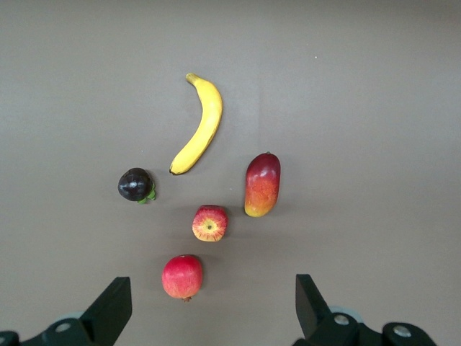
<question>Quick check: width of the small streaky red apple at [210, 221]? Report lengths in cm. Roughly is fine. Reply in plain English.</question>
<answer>Width-wise, the small streaky red apple at [210, 221] comes in at 6 centimeters.</answer>
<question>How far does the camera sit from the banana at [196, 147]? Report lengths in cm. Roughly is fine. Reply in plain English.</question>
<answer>The distance between the lens and the banana at [196, 147] is 51 centimeters.</answer>
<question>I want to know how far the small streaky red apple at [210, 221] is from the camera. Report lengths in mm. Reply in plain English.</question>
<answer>The small streaky red apple at [210, 221] is at a depth of 497 millimeters.</answer>
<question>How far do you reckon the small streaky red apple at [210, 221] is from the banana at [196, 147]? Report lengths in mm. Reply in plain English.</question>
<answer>The small streaky red apple at [210, 221] and the banana at [196, 147] are 136 millimeters apart.</answer>
